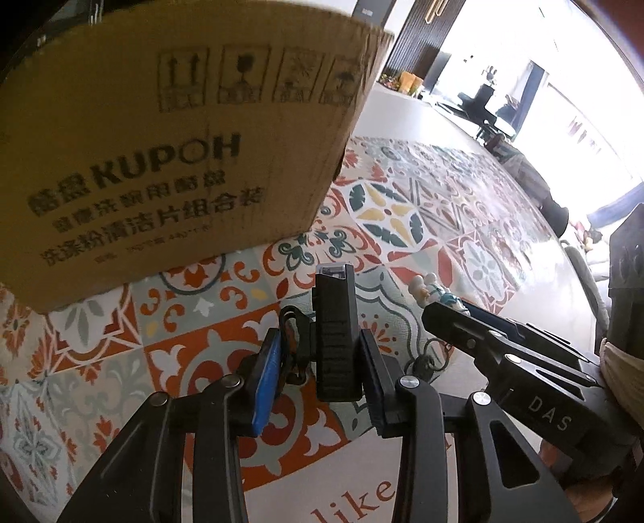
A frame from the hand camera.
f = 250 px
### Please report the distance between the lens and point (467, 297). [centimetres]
20.7

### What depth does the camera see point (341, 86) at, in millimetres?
82

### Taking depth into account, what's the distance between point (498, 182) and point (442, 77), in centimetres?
301.4

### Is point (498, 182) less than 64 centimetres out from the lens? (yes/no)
yes

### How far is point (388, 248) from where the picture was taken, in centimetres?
20.8

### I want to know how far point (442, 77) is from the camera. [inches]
82.1

